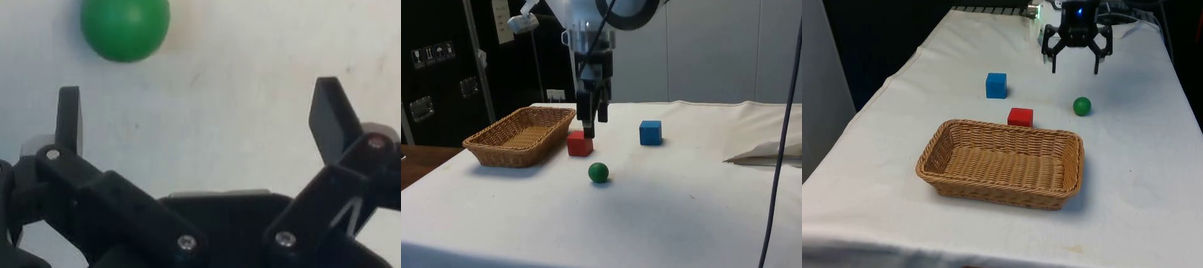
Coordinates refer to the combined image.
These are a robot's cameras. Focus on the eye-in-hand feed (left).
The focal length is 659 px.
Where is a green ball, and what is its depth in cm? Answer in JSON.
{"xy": [125, 12], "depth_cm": 29.9}
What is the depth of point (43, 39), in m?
0.349
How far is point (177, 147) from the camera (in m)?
0.391
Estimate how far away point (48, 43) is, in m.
0.350
